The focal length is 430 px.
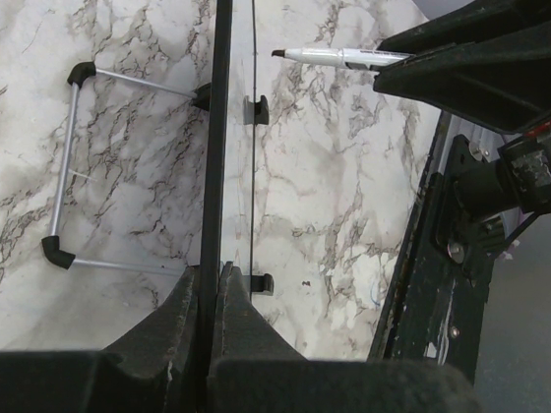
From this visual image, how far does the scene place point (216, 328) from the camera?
0.301 ft

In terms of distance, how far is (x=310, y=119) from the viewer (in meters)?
0.459

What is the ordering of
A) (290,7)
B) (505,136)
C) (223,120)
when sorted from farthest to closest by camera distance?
1. (505,136)
2. (290,7)
3. (223,120)

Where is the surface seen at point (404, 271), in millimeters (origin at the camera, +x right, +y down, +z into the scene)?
(139, 71, 475)

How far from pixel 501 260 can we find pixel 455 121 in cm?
19.9

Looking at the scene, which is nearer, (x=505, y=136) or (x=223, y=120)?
(x=223, y=120)

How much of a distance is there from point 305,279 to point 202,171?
5.31 inches

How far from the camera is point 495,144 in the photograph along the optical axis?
673 mm

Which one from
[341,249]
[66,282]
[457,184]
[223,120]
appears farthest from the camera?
[457,184]

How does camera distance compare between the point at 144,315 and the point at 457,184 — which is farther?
the point at 457,184

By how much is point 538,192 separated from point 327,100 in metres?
0.241

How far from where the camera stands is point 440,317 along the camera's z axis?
48.2cm

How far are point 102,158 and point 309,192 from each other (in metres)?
0.202

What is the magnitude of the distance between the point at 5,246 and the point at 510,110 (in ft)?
0.981

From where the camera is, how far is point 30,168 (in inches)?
10.72

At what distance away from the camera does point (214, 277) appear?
12.0 centimetres

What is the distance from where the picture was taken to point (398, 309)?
1.476 ft

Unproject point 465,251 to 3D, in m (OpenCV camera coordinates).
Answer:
(0.230, 0.055, 0.541)

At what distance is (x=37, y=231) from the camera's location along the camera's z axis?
26.4 centimetres

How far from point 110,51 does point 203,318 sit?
0.307m

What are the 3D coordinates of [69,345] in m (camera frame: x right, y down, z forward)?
(-0.131, 0.088, 0.254)

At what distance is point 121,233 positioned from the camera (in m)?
0.297
